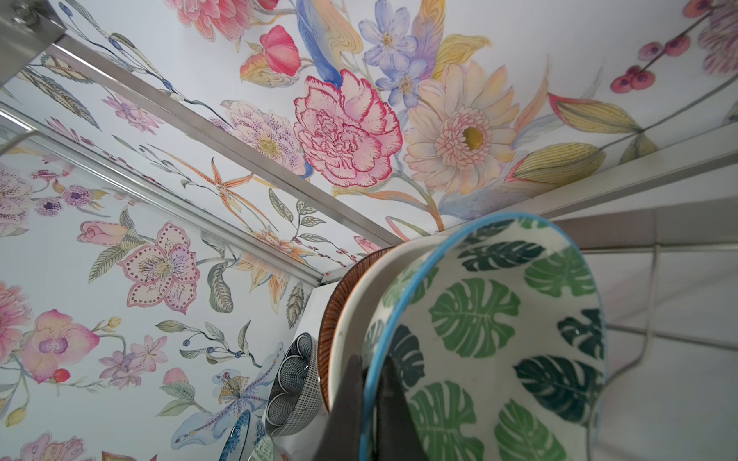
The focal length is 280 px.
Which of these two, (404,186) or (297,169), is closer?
(404,186)

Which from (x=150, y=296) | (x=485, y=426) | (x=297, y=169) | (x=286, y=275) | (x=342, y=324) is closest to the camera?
(x=342, y=324)

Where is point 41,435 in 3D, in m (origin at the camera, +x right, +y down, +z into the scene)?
(-0.524, 0.307, 0.452)

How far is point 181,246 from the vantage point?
23.64 inches

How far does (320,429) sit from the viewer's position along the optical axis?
370 mm

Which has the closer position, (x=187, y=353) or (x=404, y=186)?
(x=404, y=186)

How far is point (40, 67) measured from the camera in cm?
37.0

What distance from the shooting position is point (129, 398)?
1.684ft

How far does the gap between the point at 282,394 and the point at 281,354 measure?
0.27 m

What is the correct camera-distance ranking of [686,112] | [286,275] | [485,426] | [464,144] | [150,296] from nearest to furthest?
[485,426]
[686,112]
[464,144]
[150,296]
[286,275]

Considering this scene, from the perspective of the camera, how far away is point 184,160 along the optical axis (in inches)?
18.23

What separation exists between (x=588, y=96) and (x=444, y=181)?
13.9 cm

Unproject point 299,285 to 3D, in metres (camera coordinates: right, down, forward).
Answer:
(-0.179, 0.131, 0.715)

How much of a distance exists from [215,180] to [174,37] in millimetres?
256

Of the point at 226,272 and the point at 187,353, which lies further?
the point at 226,272

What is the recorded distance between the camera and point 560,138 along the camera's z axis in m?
0.22

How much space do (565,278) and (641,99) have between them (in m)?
0.15

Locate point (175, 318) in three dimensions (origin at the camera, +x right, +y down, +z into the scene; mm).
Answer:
(-398, 168, 570)

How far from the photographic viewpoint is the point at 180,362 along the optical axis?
560 mm

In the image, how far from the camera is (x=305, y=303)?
712mm

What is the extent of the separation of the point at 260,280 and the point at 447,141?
56.4cm

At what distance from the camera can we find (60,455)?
45.9 centimetres

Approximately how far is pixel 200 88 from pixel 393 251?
0.32 metres
